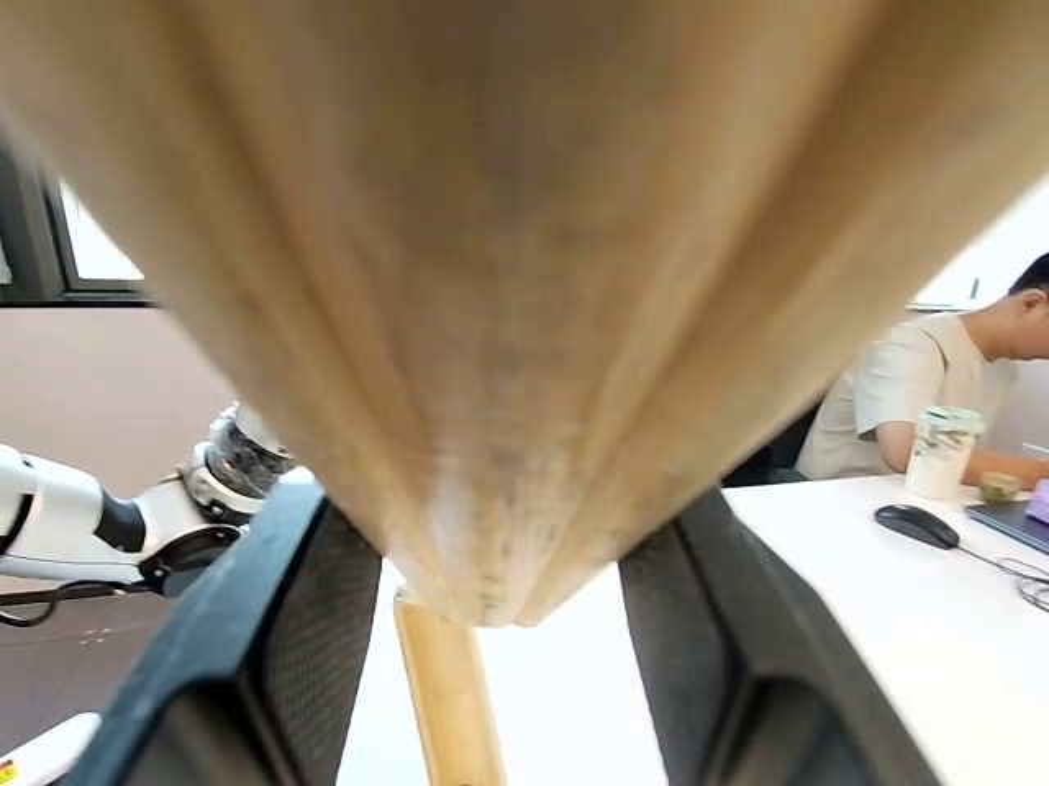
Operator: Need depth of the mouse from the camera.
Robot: 675 millimetres
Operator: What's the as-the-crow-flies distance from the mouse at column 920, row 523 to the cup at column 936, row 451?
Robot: 171 millimetres
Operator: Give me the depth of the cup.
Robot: 774 millimetres
